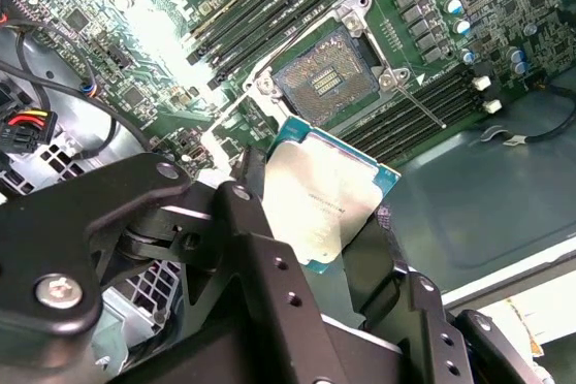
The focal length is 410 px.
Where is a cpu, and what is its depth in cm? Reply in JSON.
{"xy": [331, 195], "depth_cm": 14.4}
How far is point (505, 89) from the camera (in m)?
0.290
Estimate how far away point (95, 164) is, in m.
0.347
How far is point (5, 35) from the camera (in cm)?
27.8
